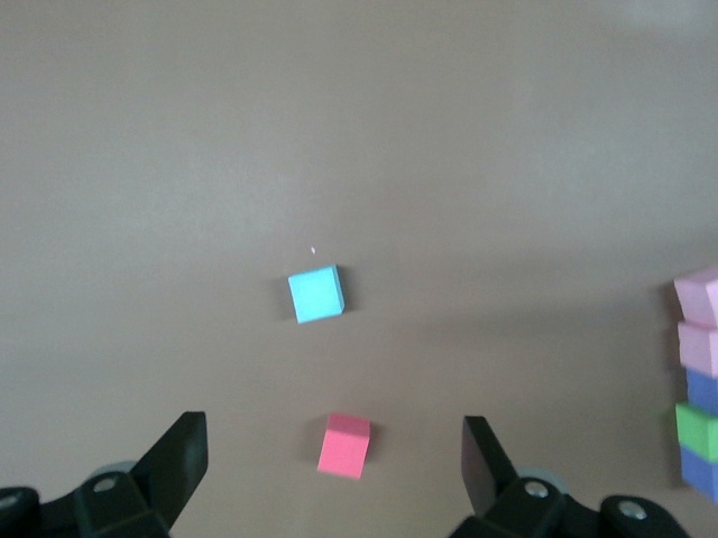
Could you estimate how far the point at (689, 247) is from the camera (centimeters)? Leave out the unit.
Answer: 61.7
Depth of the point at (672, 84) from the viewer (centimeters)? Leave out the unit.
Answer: 59.3
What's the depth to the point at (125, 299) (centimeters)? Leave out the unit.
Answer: 62.9
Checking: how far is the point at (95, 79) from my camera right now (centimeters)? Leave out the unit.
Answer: 59.6
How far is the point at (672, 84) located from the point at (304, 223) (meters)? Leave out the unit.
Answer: 0.543
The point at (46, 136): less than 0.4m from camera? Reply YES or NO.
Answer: NO
